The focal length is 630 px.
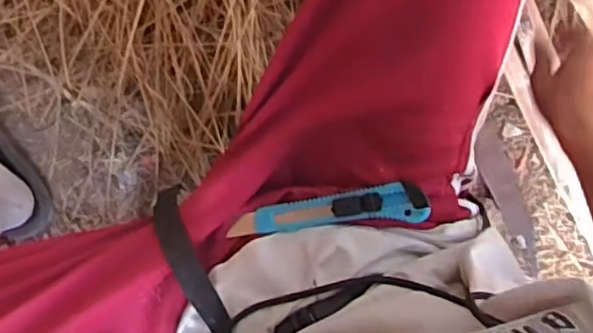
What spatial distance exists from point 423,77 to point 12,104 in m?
0.601

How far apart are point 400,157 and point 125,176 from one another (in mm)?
473

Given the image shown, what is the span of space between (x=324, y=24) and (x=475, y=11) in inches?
4.06

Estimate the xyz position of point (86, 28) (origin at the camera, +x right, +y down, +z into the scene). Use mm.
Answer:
(-250, -164, 750)

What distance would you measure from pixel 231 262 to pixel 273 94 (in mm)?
144

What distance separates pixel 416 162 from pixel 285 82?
0.123 m

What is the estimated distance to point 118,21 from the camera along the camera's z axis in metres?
0.758

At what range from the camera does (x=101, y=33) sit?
2.512 feet

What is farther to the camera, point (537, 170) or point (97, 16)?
point (537, 170)

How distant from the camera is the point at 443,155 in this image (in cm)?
50.5

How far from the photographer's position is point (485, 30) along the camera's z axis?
43.5 cm

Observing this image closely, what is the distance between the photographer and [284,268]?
1.688ft

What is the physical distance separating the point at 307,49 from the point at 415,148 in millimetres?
115

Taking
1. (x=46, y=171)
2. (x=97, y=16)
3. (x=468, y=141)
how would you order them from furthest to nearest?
(x=46, y=171) → (x=97, y=16) → (x=468, y=141)

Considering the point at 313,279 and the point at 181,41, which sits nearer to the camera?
the point at 313,279

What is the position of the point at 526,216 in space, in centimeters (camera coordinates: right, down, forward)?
(32.3, 7.0, 89.5)

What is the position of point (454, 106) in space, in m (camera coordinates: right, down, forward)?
(0.117, -0.044, 0.471)

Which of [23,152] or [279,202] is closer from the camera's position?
[279,202]

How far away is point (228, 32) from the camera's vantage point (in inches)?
30.00

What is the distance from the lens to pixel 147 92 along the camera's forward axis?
788 mm

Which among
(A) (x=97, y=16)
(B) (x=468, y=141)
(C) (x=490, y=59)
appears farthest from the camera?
(A) (x=97, y=16)

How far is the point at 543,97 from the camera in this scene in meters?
0.613

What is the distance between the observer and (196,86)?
802 mm
